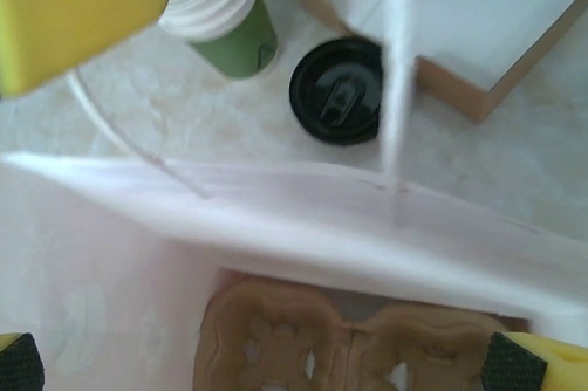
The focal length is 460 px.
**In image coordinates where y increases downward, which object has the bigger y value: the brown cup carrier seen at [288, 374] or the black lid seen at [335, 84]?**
The brown cup carrier.

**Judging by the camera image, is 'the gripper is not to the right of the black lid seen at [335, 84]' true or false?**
True.

